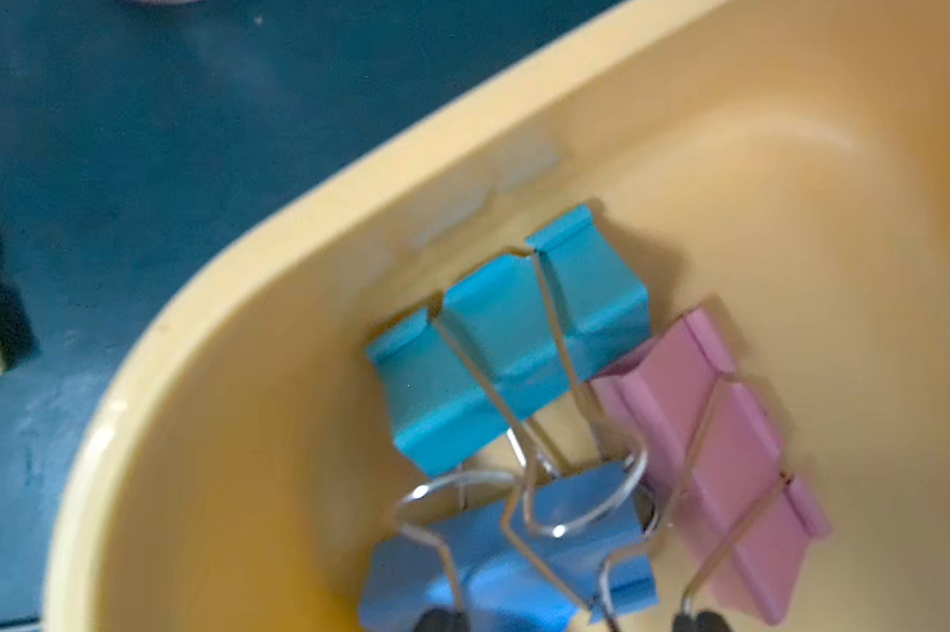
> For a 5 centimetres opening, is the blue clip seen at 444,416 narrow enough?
yes
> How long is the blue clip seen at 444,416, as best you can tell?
Roughly 5.1 centimetres.
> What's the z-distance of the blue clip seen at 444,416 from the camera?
I'd say 12.4 centimetres.
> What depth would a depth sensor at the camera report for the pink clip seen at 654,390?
Somewhere near 12.6 centimetres.
